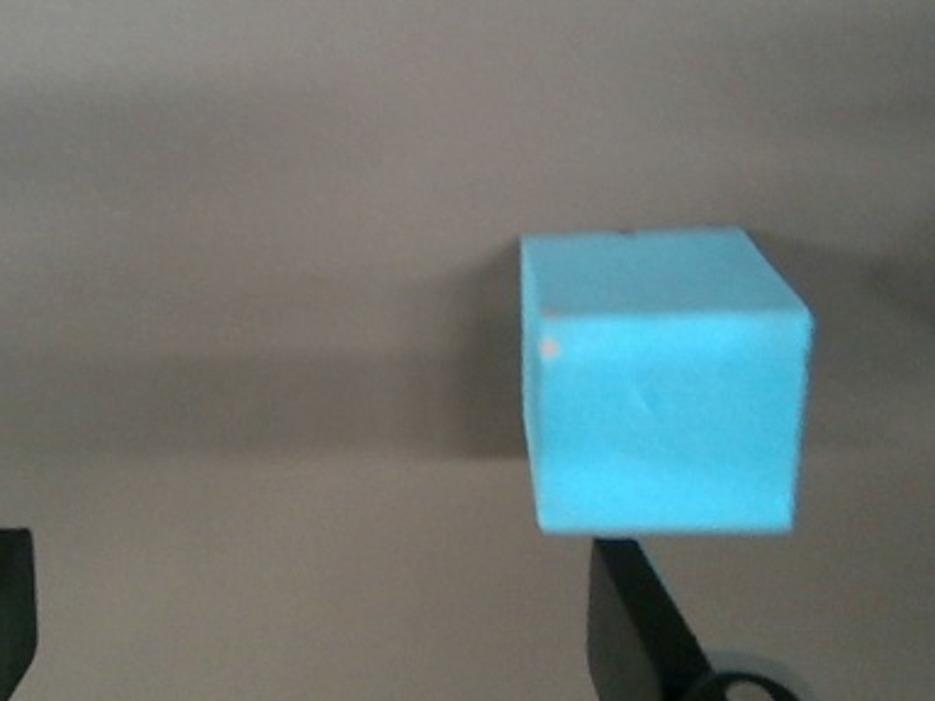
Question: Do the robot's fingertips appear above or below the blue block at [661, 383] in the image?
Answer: below

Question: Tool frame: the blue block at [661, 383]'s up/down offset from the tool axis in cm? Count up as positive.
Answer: 2.1

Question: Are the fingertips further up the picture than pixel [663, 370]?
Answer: no

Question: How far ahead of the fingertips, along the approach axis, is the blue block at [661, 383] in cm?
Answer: 5.5

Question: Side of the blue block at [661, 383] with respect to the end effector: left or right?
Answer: right

